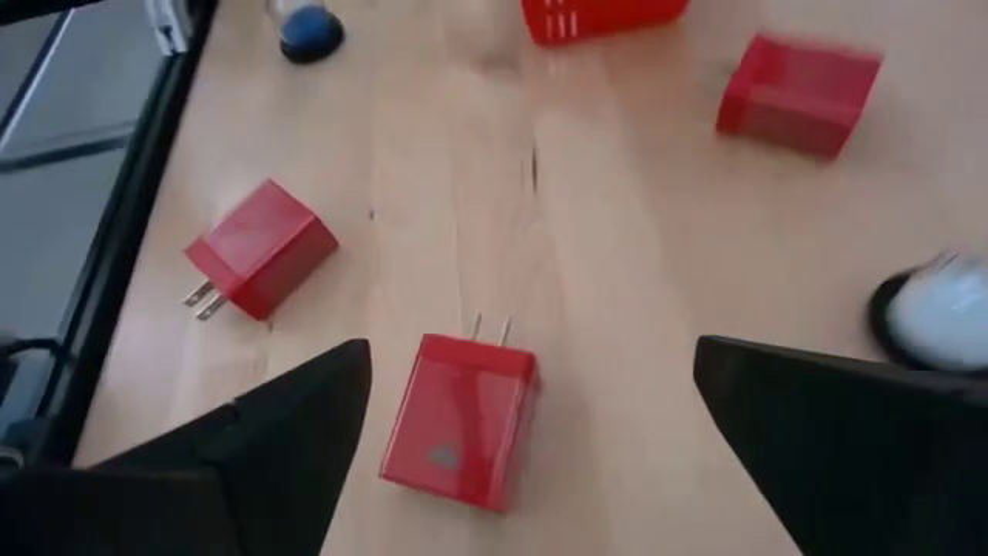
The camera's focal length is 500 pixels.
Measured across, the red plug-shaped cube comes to 43 millimeters.
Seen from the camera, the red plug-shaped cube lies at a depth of 177 millimeters.
